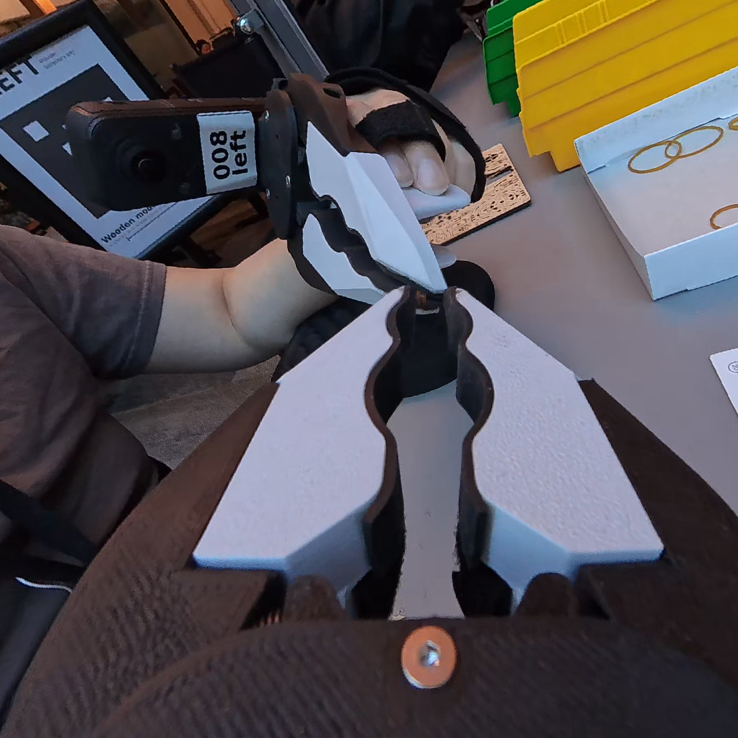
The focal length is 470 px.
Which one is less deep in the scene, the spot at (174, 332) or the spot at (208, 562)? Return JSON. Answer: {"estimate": "spot at (208, 562)"}
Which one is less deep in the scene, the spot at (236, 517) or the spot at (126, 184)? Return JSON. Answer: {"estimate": "spot at (236, 517)"}
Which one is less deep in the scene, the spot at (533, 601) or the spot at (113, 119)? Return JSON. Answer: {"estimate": "spot at (533, 601)"}
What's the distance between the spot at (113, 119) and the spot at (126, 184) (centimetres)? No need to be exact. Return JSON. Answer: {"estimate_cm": 3}
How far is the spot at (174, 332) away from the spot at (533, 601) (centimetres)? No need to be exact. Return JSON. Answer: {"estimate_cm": 44}
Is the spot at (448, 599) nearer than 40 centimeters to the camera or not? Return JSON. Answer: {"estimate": true}
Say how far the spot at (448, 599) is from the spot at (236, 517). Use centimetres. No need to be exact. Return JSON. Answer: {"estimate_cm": 17}
